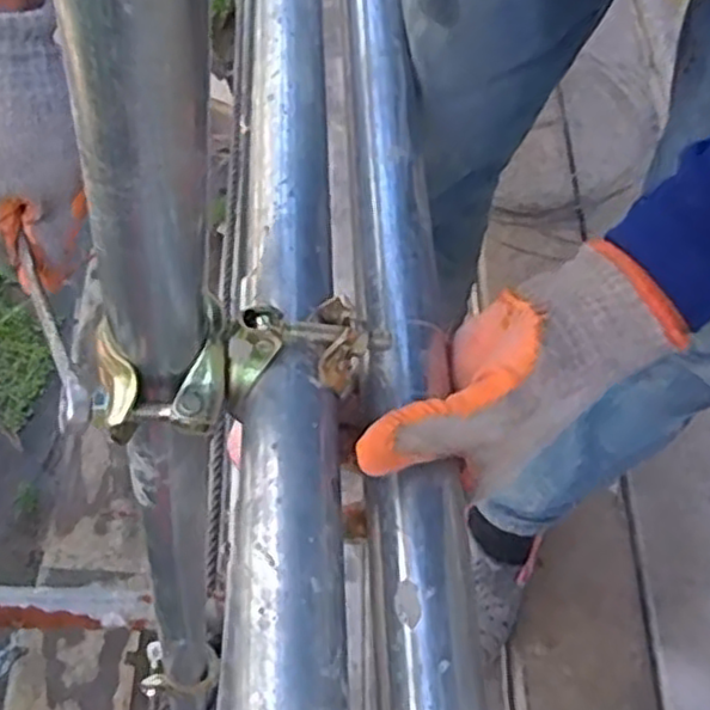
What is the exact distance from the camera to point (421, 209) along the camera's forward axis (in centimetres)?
47.6

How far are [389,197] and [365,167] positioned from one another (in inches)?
1.40

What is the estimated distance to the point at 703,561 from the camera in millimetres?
995

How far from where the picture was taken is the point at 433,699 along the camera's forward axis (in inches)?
13.32

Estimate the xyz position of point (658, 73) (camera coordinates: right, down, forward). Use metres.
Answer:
(0.481, -0.454, 1.356)

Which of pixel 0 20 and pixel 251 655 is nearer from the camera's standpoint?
pixel 251 655

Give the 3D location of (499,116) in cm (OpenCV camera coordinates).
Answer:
(9.7, -16.4, 56.5)

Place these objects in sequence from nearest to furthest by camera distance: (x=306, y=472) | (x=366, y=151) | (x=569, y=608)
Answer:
(x=306, y=472) → (x=366, y=151) → (x=569, y=608)

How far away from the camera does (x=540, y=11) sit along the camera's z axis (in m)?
0.520

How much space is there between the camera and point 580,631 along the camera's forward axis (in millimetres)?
919

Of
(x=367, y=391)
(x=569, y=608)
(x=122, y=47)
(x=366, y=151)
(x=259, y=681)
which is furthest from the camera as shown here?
(x=569, y=608)

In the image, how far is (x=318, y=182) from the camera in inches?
17.98

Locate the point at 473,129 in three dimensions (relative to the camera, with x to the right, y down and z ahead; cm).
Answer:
(8.0, -15.5, 56.3)

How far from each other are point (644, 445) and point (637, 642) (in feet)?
1.010

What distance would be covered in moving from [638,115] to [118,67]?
50.05 inches

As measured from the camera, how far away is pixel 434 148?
56.6 centimetres

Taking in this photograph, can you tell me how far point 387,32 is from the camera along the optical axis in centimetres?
55.0

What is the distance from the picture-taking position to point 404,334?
0.432m

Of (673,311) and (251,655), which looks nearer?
(251,655)

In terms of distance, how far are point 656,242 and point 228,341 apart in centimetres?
20.2

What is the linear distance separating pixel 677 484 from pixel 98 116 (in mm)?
951

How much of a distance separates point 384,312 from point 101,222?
18.5 centimetres

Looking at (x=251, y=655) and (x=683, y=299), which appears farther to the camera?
(x=683, y=299)
